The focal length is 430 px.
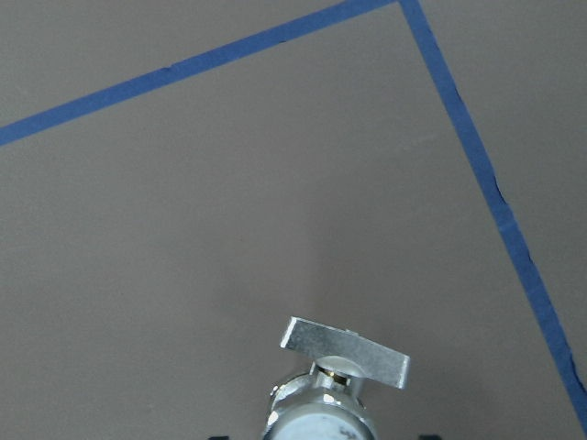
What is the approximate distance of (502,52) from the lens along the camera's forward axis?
8.89 inches

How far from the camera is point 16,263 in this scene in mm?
222

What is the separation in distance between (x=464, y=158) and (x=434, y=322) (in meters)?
0.09

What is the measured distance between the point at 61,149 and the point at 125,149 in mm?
34

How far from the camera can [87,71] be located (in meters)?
0.23

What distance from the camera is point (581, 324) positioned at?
0.21 metres

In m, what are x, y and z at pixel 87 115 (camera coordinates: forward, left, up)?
(0.228, 0.110, 0.057)

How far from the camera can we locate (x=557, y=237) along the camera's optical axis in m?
0.21

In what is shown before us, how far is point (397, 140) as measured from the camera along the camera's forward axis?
0.22 meters

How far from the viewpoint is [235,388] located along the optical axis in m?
0.21

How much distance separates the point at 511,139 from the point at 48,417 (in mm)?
276

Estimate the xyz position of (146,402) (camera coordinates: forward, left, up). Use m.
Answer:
(0.213, 0.074, -0.091)

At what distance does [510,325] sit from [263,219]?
0.14 metres

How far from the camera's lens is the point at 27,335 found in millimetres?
218

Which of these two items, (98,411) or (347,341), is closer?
(347,341)

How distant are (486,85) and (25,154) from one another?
0.813 feet

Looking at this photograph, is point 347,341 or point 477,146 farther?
point 477,146

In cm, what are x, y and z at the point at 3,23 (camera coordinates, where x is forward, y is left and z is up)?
(23.4, 16.1, 11.0)

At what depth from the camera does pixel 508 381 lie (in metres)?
0.21

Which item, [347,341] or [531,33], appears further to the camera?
[531,33]

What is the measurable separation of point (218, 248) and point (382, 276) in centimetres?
8.5
